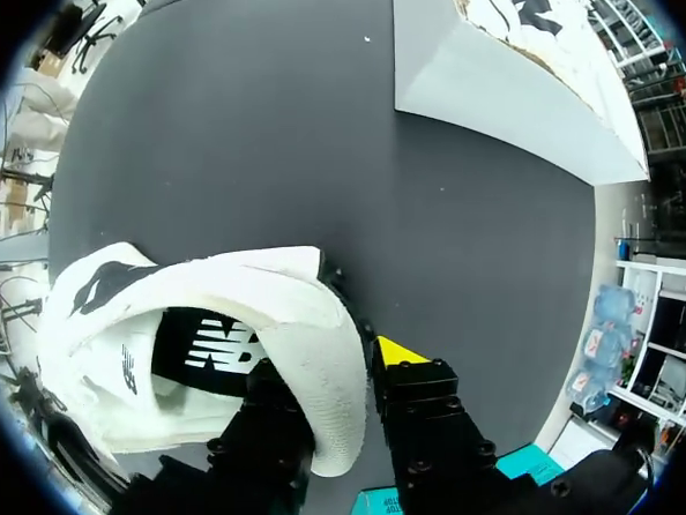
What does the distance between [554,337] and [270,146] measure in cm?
33.8

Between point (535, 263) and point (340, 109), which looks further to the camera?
point (535, 263)

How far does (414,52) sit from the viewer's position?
148 millimetres

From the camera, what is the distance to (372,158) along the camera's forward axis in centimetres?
15.6

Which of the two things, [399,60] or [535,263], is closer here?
[399,60]

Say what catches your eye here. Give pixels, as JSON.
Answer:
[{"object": "black insole", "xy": [208, 349]}, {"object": "sneaker", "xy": [215, 314]}]

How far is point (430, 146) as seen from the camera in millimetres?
159

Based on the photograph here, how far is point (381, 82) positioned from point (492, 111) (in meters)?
0.103

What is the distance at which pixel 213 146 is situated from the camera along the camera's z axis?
0.146 m

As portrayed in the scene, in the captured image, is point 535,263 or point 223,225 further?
point 535,263

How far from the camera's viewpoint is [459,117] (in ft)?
0.512

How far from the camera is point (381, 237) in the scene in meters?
0.161

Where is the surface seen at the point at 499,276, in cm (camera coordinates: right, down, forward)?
(12.9, 1.7, 17.3)

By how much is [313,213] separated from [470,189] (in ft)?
0.392

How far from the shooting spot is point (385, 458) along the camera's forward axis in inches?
7.06

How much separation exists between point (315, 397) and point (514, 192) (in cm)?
21.3

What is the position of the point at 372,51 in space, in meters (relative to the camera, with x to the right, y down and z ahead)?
(0.022, -0.171, 0.149)

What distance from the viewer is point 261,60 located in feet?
0.467
